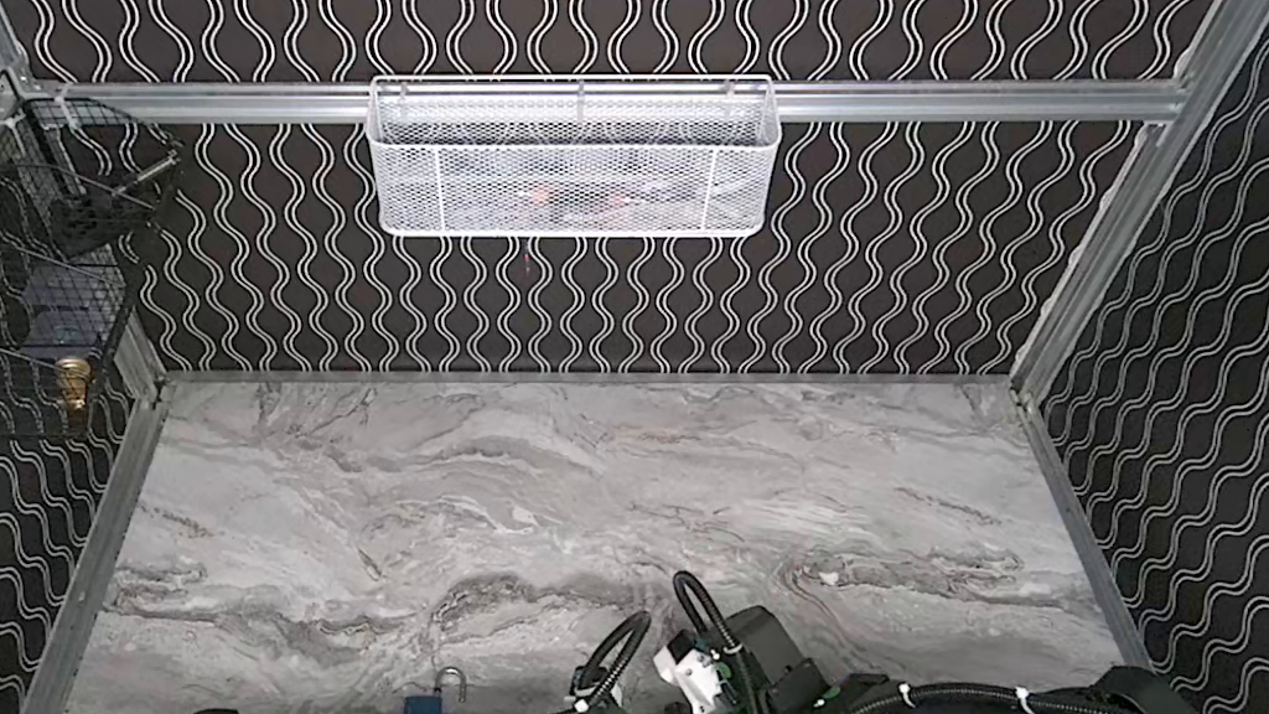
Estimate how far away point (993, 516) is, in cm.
109.0
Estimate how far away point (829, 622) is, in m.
1.00
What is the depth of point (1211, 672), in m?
0.93
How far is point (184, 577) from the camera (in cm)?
103.5
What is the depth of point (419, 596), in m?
1.02
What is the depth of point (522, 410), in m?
1.19
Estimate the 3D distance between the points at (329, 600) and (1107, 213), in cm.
97.8
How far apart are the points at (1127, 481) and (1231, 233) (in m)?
0.29
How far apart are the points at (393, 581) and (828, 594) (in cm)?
48.3
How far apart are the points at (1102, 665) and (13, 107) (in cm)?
124.6
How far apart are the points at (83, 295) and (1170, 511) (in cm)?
114.4
